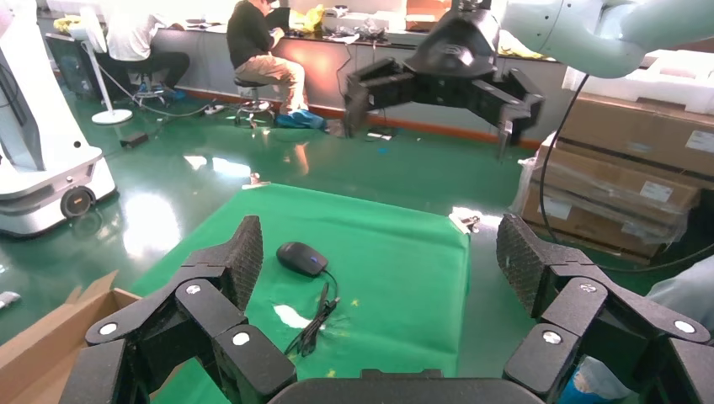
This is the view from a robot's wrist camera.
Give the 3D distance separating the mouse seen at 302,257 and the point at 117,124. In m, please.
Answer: 3.55 metres
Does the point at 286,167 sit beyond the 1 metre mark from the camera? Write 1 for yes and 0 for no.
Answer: 1
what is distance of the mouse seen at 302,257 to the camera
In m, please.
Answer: 0.70 metres
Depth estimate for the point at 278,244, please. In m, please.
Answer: 0.78 metres
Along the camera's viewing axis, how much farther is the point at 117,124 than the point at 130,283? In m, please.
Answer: 1.64 metres
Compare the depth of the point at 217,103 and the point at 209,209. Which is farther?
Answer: the point at 217,103
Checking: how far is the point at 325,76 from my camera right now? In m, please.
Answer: 3.41 metres
